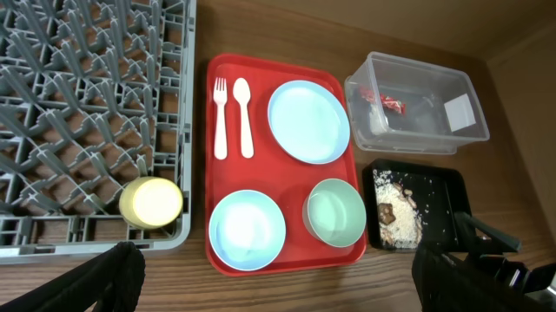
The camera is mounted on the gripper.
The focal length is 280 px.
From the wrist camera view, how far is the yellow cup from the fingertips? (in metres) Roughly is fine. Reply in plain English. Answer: Distance is 0.28 m.
